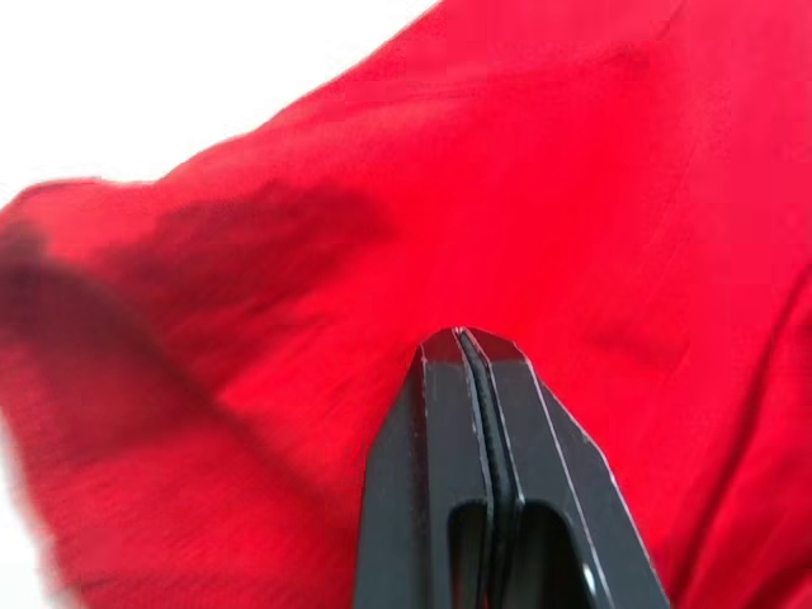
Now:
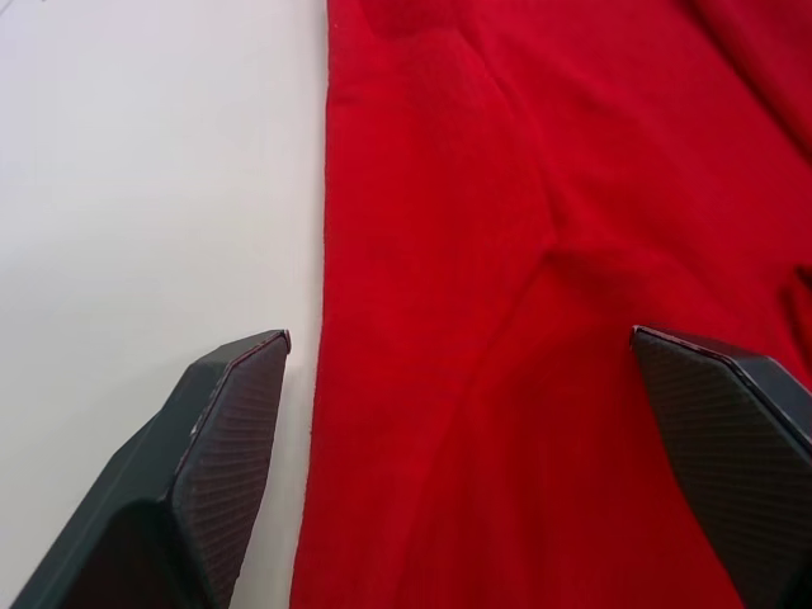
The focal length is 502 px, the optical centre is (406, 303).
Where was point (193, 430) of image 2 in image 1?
on the gripper
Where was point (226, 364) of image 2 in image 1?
on the gripper
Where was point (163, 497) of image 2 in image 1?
on the gripper
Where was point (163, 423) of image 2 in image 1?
on the gripper
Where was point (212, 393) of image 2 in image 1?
on the gripper
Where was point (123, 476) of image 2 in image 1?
on the gripper
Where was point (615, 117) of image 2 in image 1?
out of view
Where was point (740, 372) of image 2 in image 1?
on the gripper
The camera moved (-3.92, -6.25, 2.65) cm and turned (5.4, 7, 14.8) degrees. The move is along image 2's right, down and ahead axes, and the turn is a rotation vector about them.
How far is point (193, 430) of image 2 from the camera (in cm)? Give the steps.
Same point in image 1: it moves with the camera, so can't triangulate
Depth: about 6.2 cm
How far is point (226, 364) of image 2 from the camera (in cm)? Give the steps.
Same point in image 1: it moves with the camera, so can't triangulate
Depth: about 7.3 cm
